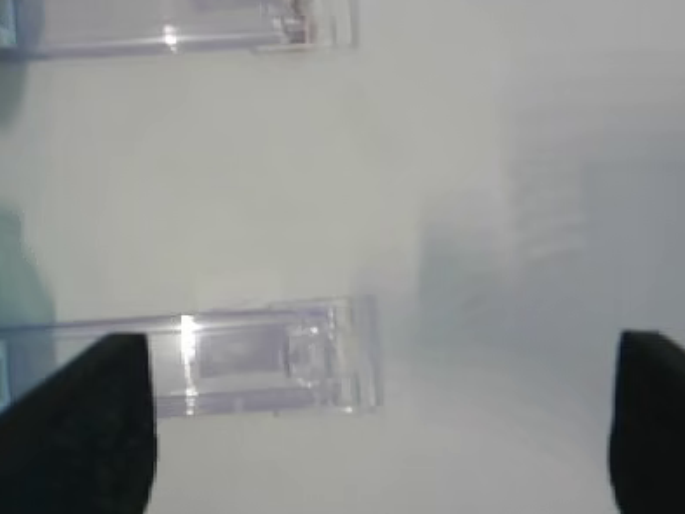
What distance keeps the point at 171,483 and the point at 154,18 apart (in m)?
0.162

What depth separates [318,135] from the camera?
296mm

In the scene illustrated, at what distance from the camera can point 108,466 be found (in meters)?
0.107

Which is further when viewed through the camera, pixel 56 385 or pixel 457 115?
pixel 457 115

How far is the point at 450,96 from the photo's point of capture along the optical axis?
0.959 ft

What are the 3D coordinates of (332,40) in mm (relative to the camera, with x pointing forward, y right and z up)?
(294, -4, 76)

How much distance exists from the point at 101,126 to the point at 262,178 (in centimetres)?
5.9

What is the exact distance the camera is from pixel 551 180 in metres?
0.291

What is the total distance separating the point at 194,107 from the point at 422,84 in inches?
3.16

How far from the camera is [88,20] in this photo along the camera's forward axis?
299 millimetres

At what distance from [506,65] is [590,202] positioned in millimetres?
56

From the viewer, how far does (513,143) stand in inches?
11.48

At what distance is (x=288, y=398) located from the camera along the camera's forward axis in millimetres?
300

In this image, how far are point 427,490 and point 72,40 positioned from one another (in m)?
0.199

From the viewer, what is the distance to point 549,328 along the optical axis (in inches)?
11.55

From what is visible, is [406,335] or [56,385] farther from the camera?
[406,335]

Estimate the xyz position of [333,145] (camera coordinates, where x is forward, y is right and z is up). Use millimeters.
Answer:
(296, -3, 39)

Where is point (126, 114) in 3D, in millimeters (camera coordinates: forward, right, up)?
(300, -75, 50)

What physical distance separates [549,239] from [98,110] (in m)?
0.164

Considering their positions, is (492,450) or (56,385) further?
(492,450)

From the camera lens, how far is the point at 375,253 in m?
0.296
